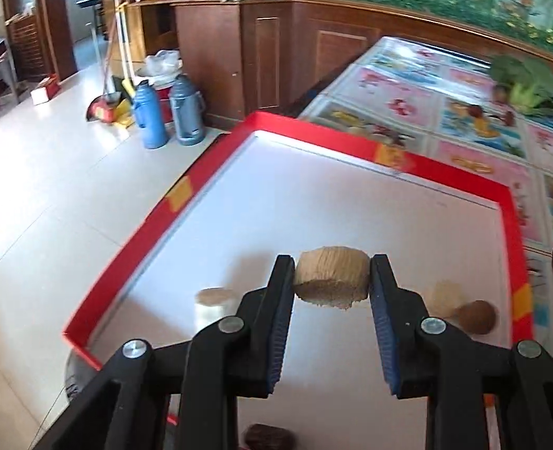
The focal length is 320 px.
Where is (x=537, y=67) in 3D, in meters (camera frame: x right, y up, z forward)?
(0.419, 0.249, 0.348)

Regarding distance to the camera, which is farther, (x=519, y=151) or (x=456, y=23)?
(x=456, y=23)

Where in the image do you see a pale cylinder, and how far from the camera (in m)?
(213, 300), 0.170 m

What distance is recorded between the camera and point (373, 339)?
0.596 ft

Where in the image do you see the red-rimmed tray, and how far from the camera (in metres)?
[375,152], 0.279 metres

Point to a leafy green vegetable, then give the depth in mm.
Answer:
(524, 83), 368 mm

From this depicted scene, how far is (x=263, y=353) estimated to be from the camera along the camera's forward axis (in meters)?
0.08

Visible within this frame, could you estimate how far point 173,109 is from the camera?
153.5 centimetres

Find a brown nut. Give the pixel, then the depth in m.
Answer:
(477,316), 0.169 m

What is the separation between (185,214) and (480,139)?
361 millimetres

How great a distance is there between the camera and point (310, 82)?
4.836ft

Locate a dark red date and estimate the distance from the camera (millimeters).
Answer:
(270, 439), 133 millimeters

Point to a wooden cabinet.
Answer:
(333, 47)

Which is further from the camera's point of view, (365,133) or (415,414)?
(365,133)

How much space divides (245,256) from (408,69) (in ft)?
1.56

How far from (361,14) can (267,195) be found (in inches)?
49.73

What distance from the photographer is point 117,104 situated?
193.1cm

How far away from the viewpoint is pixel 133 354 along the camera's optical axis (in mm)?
73

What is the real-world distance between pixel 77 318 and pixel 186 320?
0.07m

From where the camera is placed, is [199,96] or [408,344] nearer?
[408,344]

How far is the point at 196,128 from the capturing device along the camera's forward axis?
1.62 meters

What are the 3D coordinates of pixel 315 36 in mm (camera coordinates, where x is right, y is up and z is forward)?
(156, 858, 1290)

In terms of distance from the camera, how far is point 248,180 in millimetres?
277
